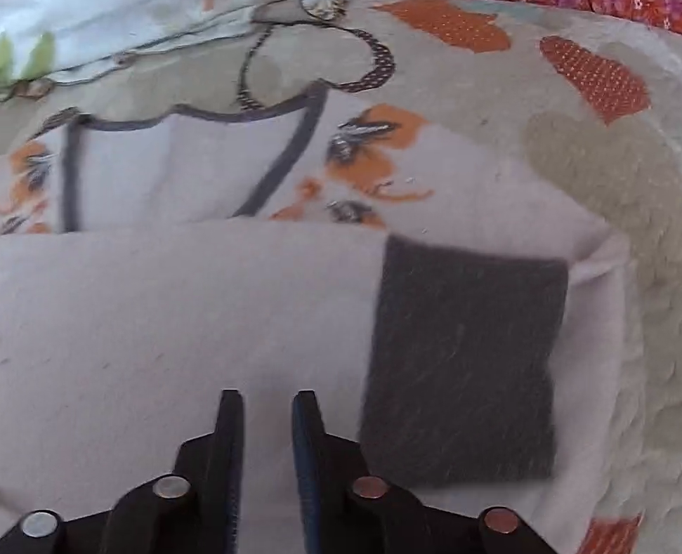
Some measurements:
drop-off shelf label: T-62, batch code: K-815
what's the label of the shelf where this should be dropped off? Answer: it should go to the shelf labelled T-62.
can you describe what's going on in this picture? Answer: a gripper with two black jaws is held over a pale pink garment that's been partly folded. the garment has dark grey trim, a dark grey section and orange flower prints. it lies on a beige quilted cover with orange and red patches, with some other fabric along the top edge.
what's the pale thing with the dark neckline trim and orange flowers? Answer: a folded garment, likely a top
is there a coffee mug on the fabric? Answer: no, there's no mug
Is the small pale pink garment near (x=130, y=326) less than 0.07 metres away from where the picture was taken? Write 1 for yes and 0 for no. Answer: 0
